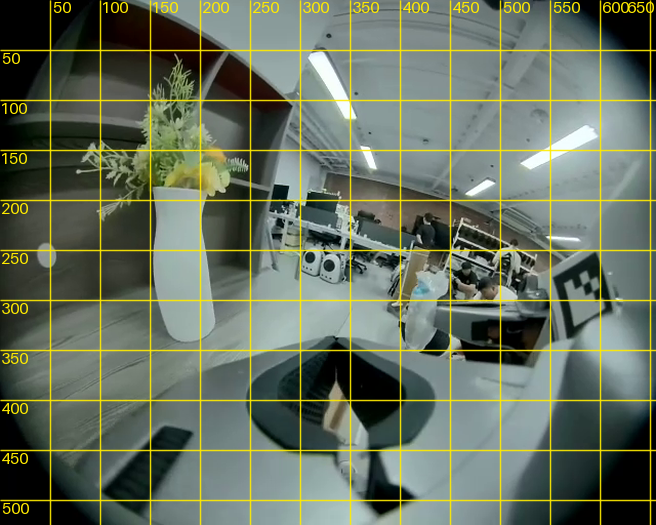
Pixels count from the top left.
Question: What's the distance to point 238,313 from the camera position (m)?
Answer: roughly 0.30 meters

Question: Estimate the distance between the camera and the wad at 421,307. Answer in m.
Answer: roughly 0.15 meters

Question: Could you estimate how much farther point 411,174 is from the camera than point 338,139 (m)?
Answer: roughly 0.73 meters

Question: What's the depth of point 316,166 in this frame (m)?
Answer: roughly 4.89 meters

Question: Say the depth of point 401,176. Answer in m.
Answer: roughly 4.33 meters

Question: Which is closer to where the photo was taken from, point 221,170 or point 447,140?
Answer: point 221,170

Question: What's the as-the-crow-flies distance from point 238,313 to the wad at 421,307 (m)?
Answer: roughly 0.34 meters

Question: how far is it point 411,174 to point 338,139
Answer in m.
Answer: roughly 2.43 meters

